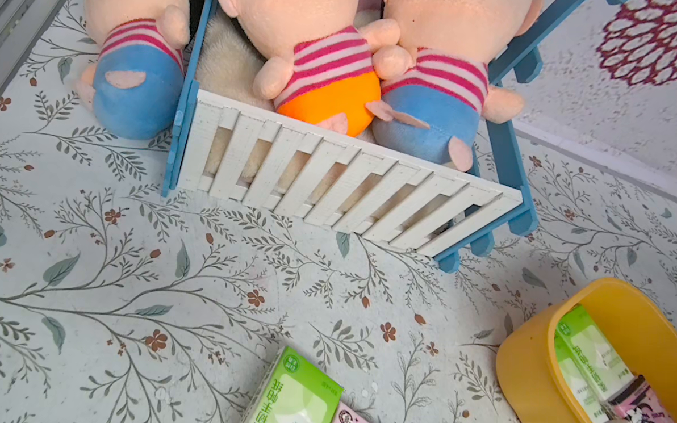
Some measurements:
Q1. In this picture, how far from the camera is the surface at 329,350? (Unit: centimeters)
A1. Around 31.9 cm.

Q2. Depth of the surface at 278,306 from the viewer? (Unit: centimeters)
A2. Somewhere near 31.5 cm.

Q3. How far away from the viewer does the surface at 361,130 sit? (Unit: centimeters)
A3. The surface at 361,130 sits about 34.6 cm away.

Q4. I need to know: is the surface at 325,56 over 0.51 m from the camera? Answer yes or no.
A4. no

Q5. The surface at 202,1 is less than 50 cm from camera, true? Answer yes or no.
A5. yes

